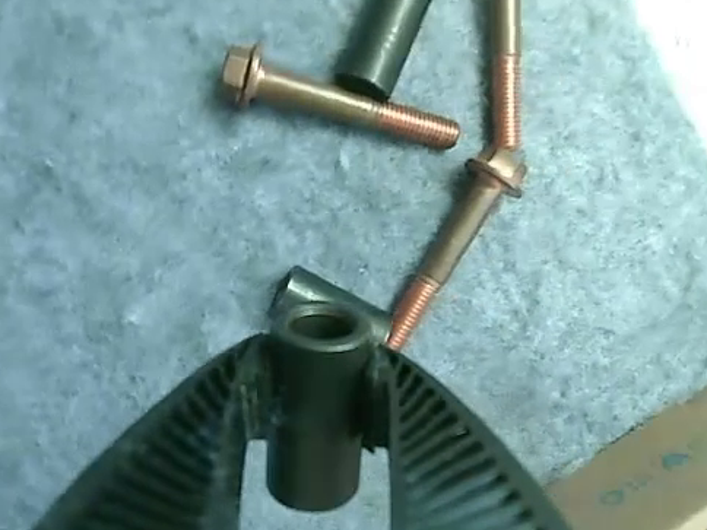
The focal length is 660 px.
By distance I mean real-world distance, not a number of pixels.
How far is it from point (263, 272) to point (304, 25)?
0.256 feet

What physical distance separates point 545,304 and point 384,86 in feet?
0.296

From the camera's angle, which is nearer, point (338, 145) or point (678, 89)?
point (338, 145)

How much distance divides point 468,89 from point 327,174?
5.4cm

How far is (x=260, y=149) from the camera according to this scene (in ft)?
0.665

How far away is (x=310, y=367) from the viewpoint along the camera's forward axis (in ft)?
0.351

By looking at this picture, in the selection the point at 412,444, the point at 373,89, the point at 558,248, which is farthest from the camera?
the point at 558,248

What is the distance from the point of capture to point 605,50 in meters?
0.221

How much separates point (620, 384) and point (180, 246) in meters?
0.154

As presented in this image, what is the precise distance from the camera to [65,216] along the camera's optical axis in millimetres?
194

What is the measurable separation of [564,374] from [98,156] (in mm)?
164

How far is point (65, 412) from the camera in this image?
0.197 metres

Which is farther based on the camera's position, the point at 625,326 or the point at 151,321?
the point at 625,326

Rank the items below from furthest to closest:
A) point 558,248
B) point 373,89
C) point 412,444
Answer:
point 558,248, point 373,89, point 412,444

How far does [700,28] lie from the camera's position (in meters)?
0.227

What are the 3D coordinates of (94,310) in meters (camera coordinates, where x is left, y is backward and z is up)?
(0.077, -0.197, -0.013)

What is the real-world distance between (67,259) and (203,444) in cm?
12.2

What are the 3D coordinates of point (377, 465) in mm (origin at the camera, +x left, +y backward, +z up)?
(-8, -214, -64)

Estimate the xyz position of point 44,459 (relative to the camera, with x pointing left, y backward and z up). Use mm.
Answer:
(91, -197, -57)

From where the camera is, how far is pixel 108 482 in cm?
8.4

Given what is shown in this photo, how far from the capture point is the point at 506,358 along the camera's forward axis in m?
0.220

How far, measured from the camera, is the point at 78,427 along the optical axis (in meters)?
0.198
